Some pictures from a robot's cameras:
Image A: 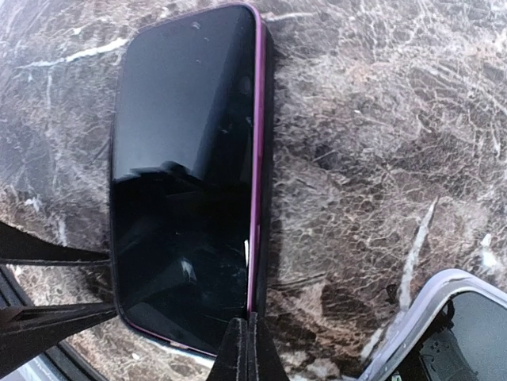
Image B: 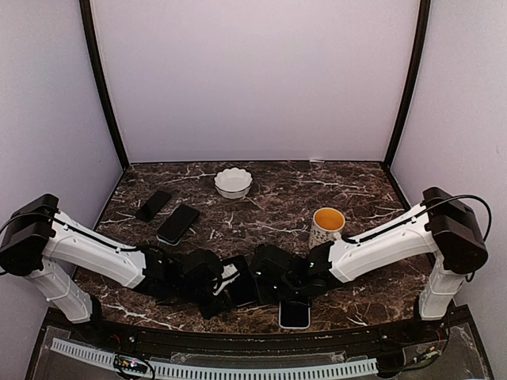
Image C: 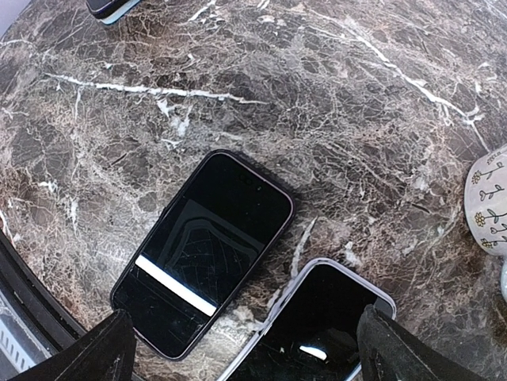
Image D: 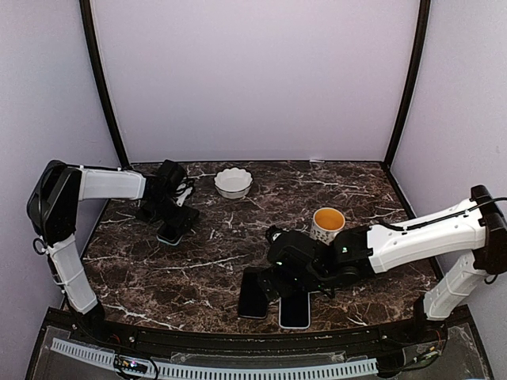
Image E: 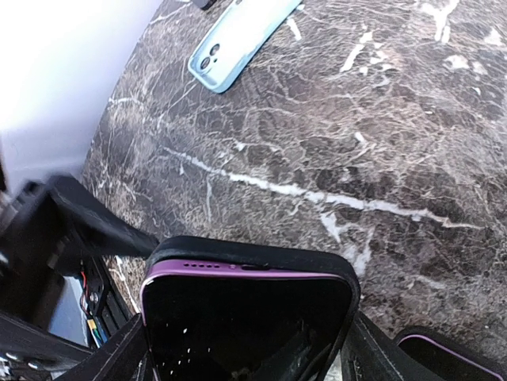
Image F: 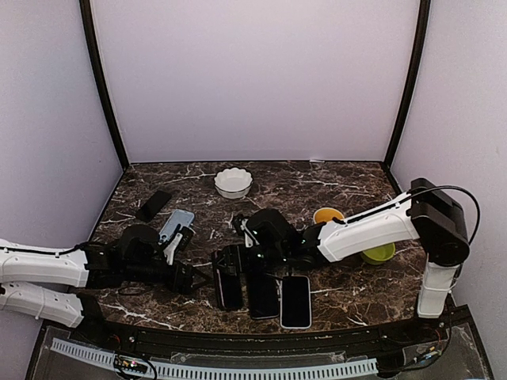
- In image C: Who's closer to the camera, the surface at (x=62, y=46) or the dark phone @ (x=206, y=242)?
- The dark phone @ (x=206, y=242) is nearer.
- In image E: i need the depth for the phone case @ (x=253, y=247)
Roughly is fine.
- 9 cm, roughly.
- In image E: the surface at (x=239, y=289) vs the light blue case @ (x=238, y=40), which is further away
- The light blue case @ (x=238, y=40) is the farther one.
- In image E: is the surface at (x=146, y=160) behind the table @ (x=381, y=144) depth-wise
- yes
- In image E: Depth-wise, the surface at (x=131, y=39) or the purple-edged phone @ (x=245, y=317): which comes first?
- Looks like the purple-edged phone @ (x=245, y=317).
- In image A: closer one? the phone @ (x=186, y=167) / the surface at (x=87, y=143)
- The phone @ (x=186, y=167), by the look of it.
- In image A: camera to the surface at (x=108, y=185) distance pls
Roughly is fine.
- Estimated at 12 cm.
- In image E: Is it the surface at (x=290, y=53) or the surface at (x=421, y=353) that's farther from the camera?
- The surface at (x=290, y=53) is the farther one.
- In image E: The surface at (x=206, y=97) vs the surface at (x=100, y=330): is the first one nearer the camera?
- yes
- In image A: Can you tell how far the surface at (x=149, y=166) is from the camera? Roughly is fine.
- Close to 11 cm.
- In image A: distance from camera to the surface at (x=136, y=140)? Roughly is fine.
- Approximately 11 cm.
